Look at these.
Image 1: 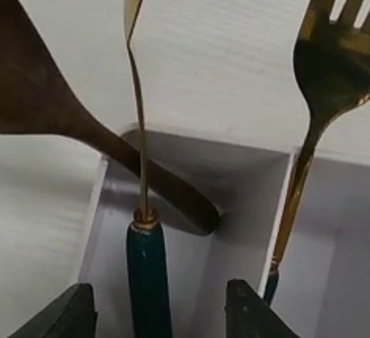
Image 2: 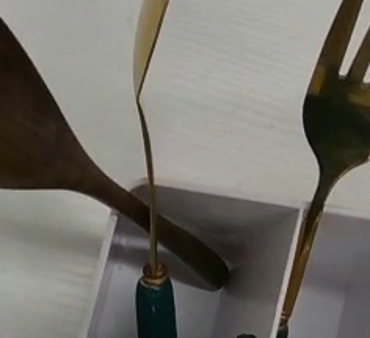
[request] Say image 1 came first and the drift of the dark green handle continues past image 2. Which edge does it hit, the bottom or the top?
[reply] The bottom.
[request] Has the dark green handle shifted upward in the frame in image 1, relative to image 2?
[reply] Yes.
